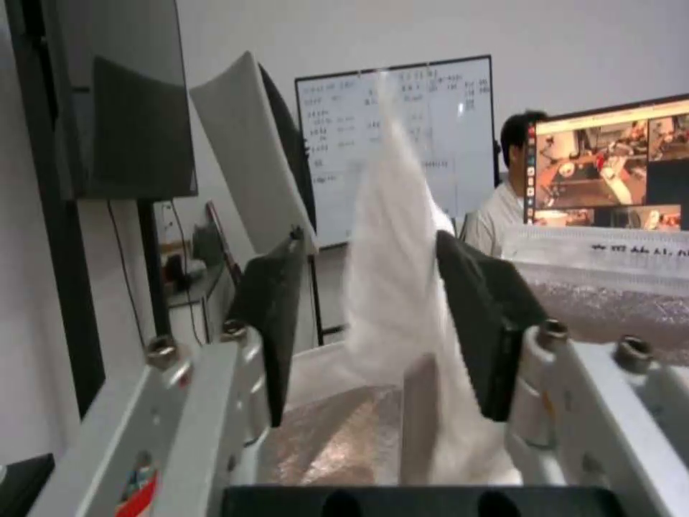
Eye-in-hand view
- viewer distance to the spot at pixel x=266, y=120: 1.41 m.
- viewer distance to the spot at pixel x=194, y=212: 2.65 m.
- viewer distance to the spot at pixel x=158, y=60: 1.07 m.
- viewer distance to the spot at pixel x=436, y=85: 2.78 m.
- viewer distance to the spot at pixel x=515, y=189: 1.76 m.
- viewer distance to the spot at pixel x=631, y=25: 3.11 m.
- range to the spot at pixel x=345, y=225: 2.69 m.
